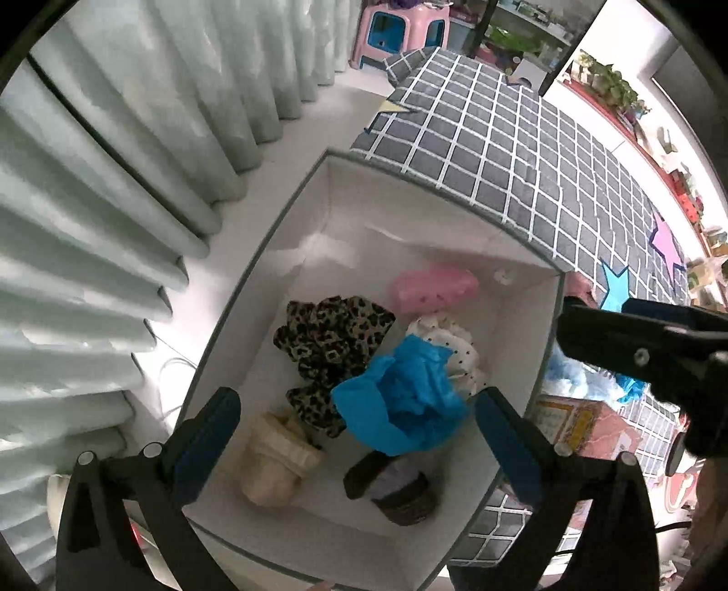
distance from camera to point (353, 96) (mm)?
~942mm
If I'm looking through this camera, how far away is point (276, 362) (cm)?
~23.3cm
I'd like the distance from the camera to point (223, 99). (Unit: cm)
~51.8cm
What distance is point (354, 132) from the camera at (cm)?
~90.7cm
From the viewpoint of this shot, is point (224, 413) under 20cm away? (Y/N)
Y
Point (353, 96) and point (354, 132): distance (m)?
~0.244m
